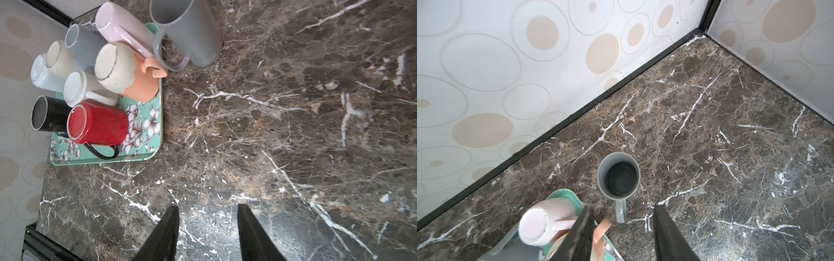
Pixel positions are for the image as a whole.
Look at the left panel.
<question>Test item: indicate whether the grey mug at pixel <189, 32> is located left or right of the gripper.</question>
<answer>That's left.</answer>
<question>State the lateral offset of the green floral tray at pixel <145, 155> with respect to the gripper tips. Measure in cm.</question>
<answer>13.9 cm left to line up with the green floral tray at pixel <145, 155>.</answer>
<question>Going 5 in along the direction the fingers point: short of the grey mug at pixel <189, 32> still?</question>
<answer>Yep</answer>
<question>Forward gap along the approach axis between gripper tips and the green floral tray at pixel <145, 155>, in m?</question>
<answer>0.206 m in the pointing direction.</answer>
